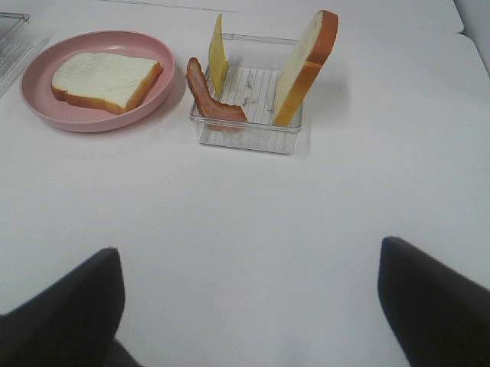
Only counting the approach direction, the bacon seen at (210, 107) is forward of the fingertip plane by 36.2 cm.
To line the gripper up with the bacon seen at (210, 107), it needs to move 3.5 cm to the left.
